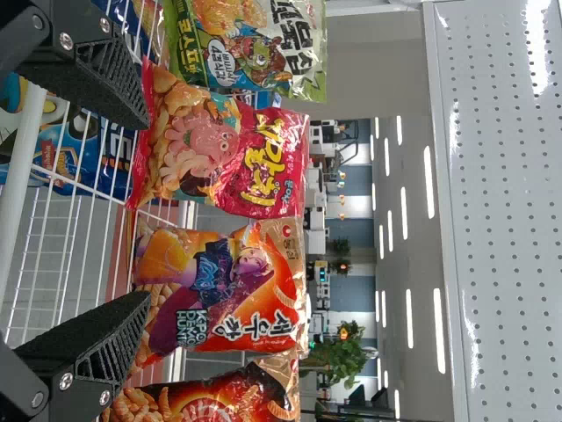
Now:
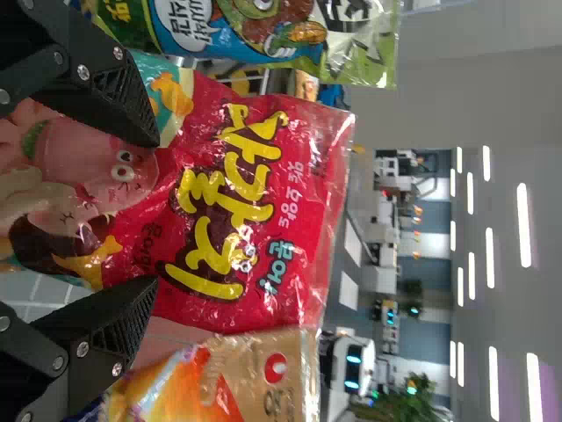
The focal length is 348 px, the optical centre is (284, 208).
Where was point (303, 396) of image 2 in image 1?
[298, 242]
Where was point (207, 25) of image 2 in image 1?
[233, 74]
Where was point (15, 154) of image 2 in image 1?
[182, 144]
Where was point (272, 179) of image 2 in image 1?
[283, 152]
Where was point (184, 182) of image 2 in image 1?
[247, 153]
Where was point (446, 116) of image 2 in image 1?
[361, 92]
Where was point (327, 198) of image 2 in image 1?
[302, 160]
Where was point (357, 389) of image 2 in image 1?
hidden
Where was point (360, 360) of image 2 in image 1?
hidden
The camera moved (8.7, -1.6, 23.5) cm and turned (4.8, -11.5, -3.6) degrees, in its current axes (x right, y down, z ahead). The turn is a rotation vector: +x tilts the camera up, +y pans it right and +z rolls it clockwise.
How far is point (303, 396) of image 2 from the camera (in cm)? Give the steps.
In image 1: (298, 242)
Lens distortion: small
With the camera's turn undone = (298, 242) rotated by (-4.8, 11.5, 3.6) degrees = (367, 276)
Parallax in y = 276 - 396 = -120 px
Pixels from centre = 276 - 208 = 68 px
Depth = (focal length * move down - pixels from centre * move ahead) / parallax = (348 * (-1.6) - 68 * 23.5) / (-120) = (-556.8 - 1598) / (-120) = -2154.8 / (-120) = 18.0 cm
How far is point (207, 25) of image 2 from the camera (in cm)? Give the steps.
In image 1: (233, 74)
Lens distortion: small
With the camera's turn undone = (233, 74) rotated by (-4.8, 11.5, 3.6) degrees = (311, 107)
Parallax in x = 311 - 207 = 104 px
Pixels from centre = 311 - 284 = 27 px
Depth = (focal length * move right - pixels from centre * move ahead) / parallax = (348 * 8.7 - 27 * 23.5) / 104 = (3027.6 - 634.5) / 104 = 2393.1 / 104 = 23.0 cm
